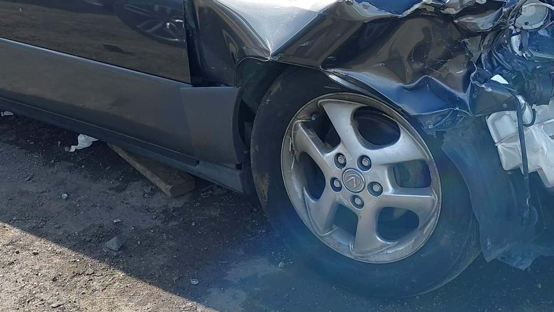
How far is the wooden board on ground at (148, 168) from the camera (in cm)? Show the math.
Opposite edges: (109, 147), (195, 182)
True size ≈ 39.4 cm
Apparent size = √((195 - 109)² + (182 - 147)²) = 93 px
Focal length ≈ 900 px
Depth = focal length · true size / apparent size = 900 · 39.4 / 93 = 381.3 cm
